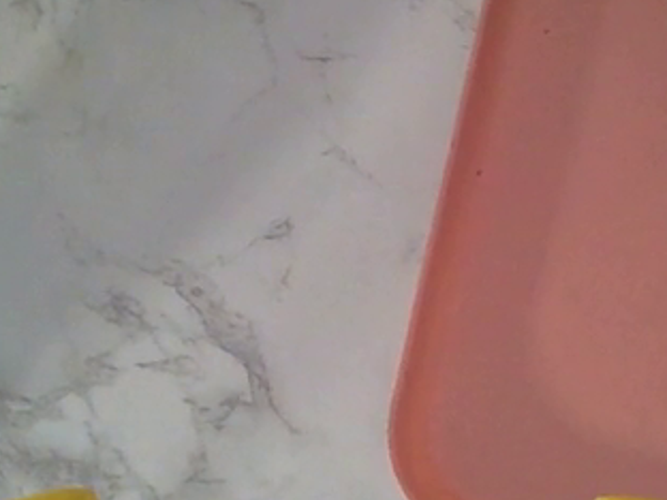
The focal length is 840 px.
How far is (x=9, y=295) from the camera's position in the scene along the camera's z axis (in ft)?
1.29

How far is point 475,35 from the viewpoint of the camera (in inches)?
11.64

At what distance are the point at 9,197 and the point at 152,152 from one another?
0.09m

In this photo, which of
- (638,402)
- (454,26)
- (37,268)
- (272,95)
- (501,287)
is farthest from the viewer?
(37,268)

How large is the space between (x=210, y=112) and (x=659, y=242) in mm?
189

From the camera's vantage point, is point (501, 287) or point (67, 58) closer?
point (501, 287)

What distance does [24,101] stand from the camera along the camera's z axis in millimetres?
406

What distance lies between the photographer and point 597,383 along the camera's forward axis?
10.78 inches

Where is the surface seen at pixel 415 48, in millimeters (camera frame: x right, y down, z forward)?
(32, -78, 320)

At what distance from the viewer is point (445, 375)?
0.29m

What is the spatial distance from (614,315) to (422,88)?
10.9 centimetres

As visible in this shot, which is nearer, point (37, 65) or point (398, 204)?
point (398, 204)

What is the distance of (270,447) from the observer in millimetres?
325

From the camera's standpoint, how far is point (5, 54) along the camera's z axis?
415 millimetres

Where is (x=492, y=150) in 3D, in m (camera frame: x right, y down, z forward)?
(0.057, -0.036, 0.298)

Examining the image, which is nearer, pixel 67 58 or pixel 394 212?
pixel 394 212

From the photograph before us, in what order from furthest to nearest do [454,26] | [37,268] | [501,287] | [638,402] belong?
[37,268], [454,26], [501,287], [638,402]

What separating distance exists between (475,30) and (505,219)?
0.223 ft

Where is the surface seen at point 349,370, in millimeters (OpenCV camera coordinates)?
(6, 44, 314)

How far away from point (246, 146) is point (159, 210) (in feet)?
0.16

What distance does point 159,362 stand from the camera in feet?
1.15

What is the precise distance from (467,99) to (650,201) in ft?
0.23

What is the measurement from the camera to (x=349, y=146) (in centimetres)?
32.6
